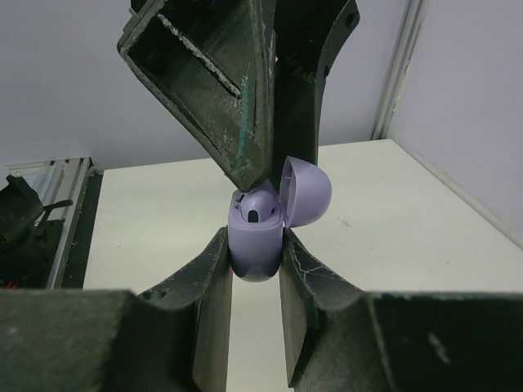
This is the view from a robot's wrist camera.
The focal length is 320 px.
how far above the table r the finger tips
~0.285 metres.
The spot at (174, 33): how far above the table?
~0.362 metres.
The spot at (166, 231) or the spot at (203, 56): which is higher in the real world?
The spot at (203, 56).
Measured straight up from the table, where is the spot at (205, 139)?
~0.331 metres.
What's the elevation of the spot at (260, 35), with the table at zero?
~0.365 metres.
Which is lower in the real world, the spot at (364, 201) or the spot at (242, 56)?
The spot at (364, 201).
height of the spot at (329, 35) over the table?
~0.355 metres.
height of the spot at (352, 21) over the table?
~0.359 metres.
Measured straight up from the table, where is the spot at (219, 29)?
~0.363 metres.
